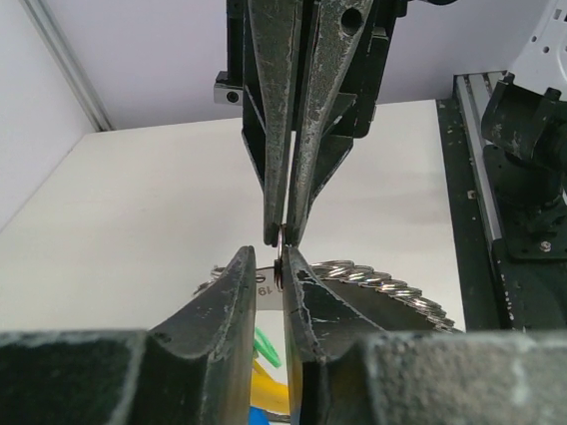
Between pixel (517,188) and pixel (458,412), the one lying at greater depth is pixel (517,188).
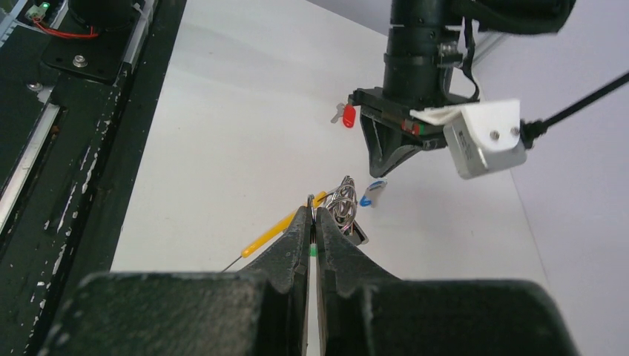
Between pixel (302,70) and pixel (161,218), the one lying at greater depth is pixel (302,70).
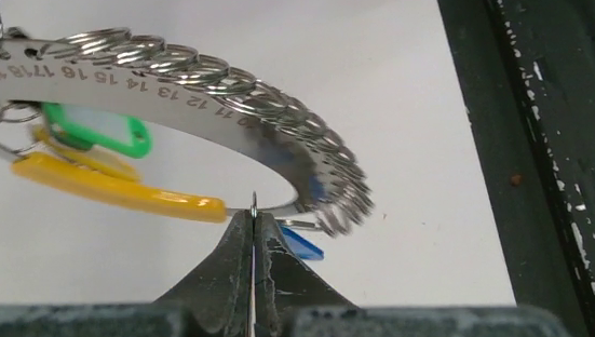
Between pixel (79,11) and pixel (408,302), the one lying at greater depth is pixel (79,11).
